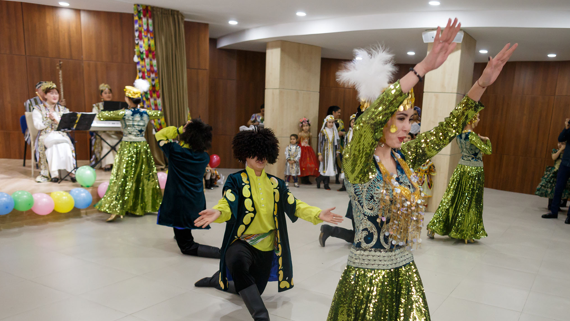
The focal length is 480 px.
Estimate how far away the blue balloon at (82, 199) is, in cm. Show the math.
Opposite edges: (69, 193), (90, 193)
Actual size ~ 26.8 cm
Apparent size = 90 - 69 = 21 px
Depth = focal length * actual size / apparent size = 480 * 26.8 / 21 = 612.6 cm
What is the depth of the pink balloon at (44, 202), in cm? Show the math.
Opposite edges: (31, 208), (54, 208)
Actual size ~ 27.0 cm
Apparent size = 54 - 31 = 23 px
Depth = focal length * actual size / apparent size = 480 * 27.0 / 23 = 563.5 cm
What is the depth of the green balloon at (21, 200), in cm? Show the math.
Opposite edges: (11, 197), (33, 197)
Actual size ~ 24.1 cm
Apparent size = 33 - 11 = 22 px
Depth = focal length * actual size / apparent size = 480 * 24.1 / 22 = 525.8 cm
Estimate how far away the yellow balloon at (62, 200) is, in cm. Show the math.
Opposite edges: (50, 193), (73, 207)
Actual size ~ 33.4 cm
Apparent size = sqrt((73 - 50)**2 + (207 - 193)**2) = 27 px
Depth = focal length * actual size / apparent size = 480 * 33.4 / 27 = 593.8 cm
